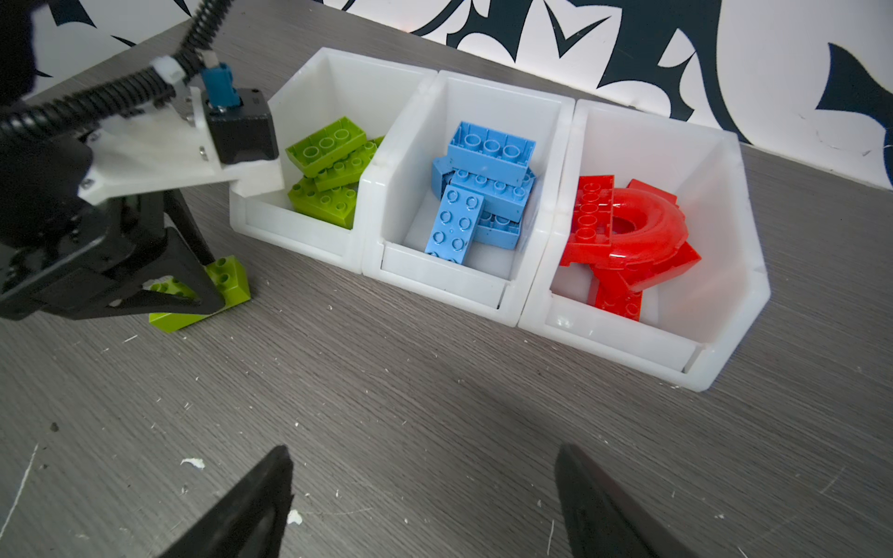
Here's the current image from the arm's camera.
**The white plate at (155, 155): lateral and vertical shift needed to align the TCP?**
Left by 134 millimetres / up by 70 millimetres

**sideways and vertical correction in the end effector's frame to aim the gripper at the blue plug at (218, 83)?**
Left by 100 millimetres / up by 100 millimetres

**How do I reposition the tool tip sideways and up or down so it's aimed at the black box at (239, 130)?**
Left by 95 millimetres / up by 80 millimetres

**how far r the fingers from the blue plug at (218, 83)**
183 millimetres

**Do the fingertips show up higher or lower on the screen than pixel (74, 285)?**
Lower

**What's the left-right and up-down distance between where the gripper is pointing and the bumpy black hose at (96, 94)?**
Left by 134 millimetres / up by 95 millimetres

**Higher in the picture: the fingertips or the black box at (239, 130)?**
The black box at (239, 130)

